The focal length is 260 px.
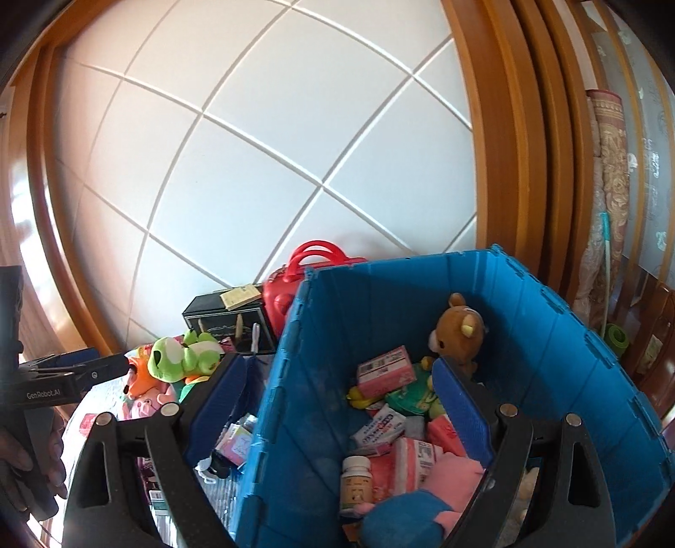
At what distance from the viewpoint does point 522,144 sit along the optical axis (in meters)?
0.49

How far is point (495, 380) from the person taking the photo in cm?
45.1

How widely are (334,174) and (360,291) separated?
34.1 cm

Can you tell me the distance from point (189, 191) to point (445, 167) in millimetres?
755

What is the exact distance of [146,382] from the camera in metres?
0.53

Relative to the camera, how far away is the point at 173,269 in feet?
2.49

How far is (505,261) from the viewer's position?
42.4 centimetres

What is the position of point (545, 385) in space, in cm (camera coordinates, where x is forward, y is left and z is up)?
(28.2, -32.2, -15.5)

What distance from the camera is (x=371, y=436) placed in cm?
43.6

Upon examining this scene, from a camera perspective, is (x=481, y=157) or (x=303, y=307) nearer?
(x=303, y=307)

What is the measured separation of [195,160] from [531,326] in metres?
0.89

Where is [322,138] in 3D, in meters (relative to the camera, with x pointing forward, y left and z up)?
(0.612, 0.037, 0.389)

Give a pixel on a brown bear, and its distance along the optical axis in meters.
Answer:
(460, 333), 0.424 meters

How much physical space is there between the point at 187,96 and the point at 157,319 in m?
0.82

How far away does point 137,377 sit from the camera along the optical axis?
503mm

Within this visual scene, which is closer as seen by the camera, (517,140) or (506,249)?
(517,140)

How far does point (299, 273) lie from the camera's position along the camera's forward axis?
0.65 metres

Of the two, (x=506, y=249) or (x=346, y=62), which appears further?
(x=506, y=249)
